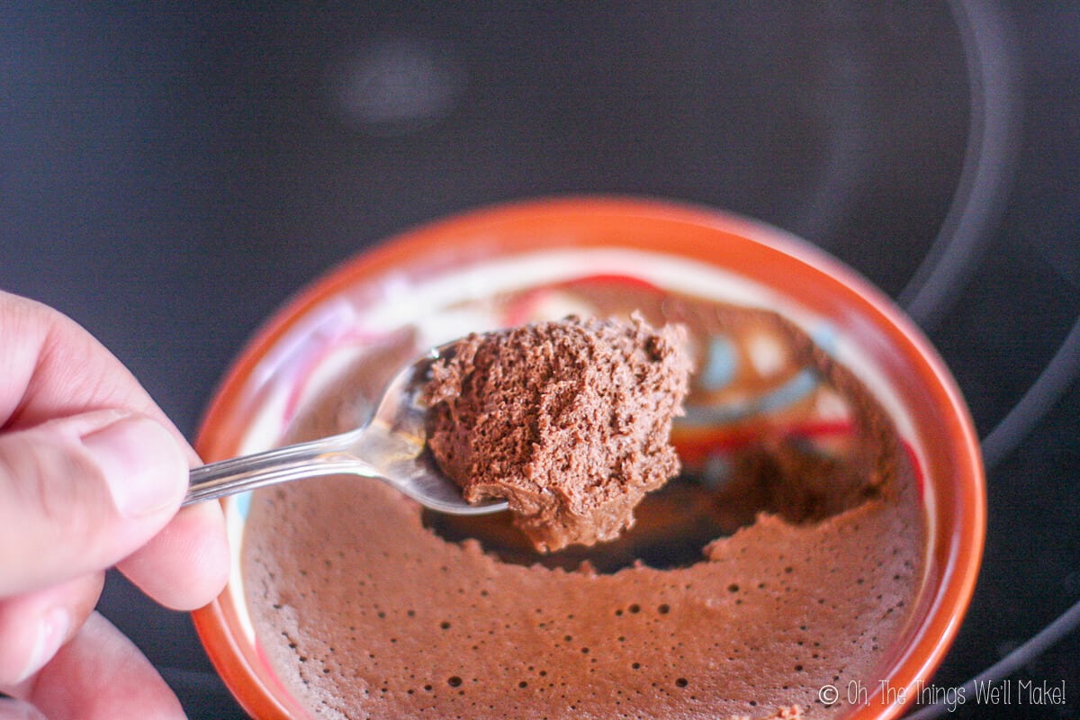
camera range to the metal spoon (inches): 7.8
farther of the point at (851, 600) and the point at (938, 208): point at (938, 208)
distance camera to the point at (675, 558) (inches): 8.2
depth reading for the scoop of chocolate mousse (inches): 7.3
